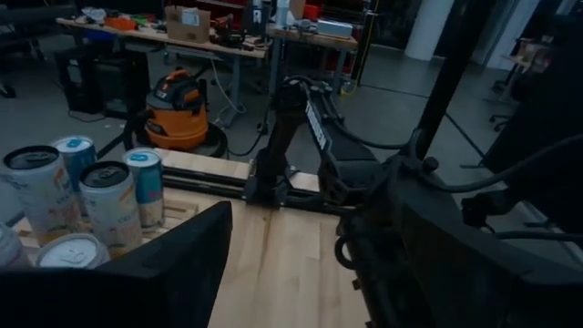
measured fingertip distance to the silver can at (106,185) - 33.3 cm
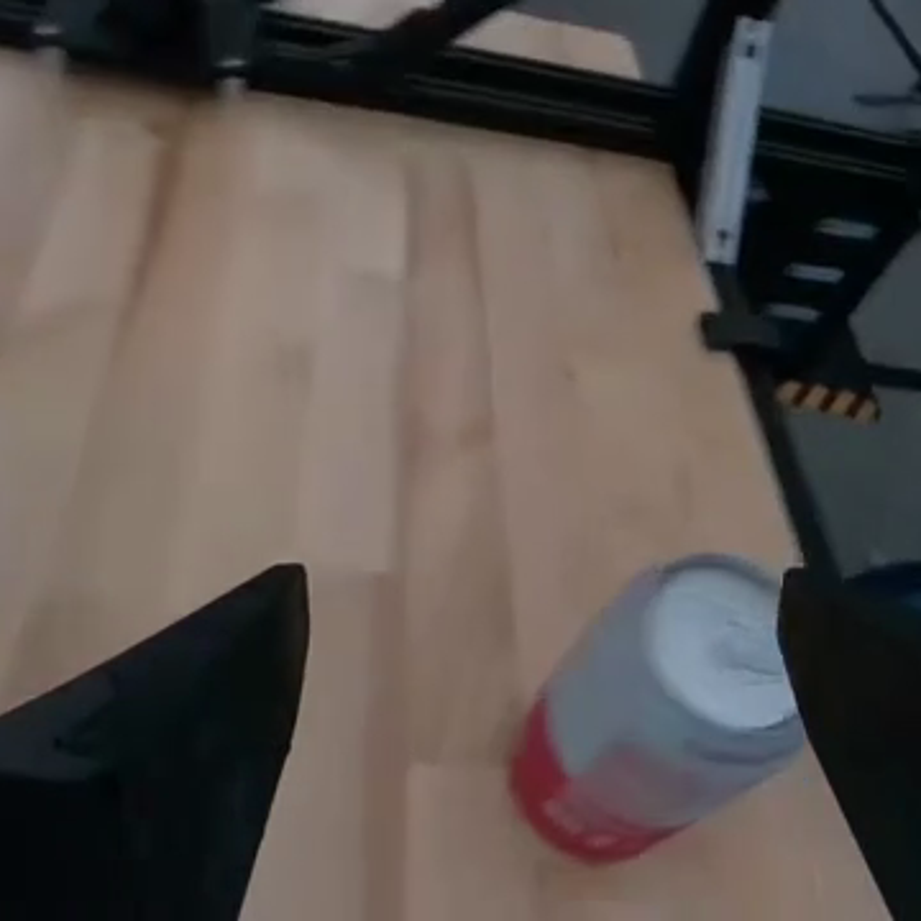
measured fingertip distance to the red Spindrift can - 12.4 cm
